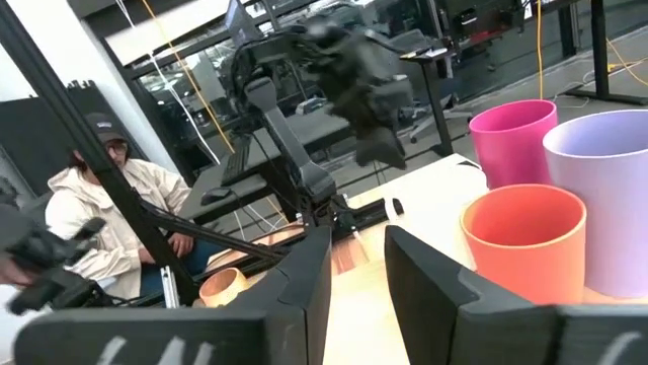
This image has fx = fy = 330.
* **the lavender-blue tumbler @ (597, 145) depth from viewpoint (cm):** 26.6
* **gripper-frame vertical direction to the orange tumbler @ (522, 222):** down
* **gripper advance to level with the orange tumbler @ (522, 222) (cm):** 14.3
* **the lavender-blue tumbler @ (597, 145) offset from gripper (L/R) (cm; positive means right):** +20.7
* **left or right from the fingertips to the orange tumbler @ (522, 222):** right
